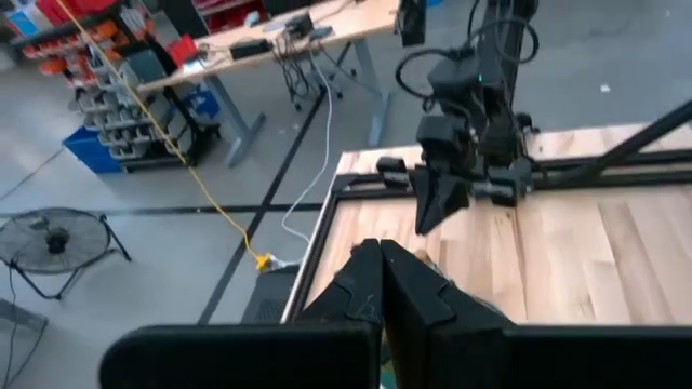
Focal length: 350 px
If you measured from the camera, would the surface at (358,18) or the surface at (52,201) be closer?

The surface at (358,18)

If you measured from the camera, would the surface at (288,104) or the surface at (237,264) be closer?

The surface at (237,264)

If you measured from the camera, would the surface at (51,295) or the surface at (137,186) be closer?

The surface at (51,295)

From the camera, how far is the surface at (412,293)? Give it in centimetres. Round it. Write numbers in words.

Seven centimetres

For the log: distance between the surface at (137,186) and the surface at (237,264)? Give it in centimetres. Round it. Write numbers in words.

One hundred sixty-four centimetres

Roughly how far is the surface at (52,201) from the surface at (51,295) in the actual scene? Give it in centimetres. Round it. Write numbers in words.

One hundred forty-five centimetres

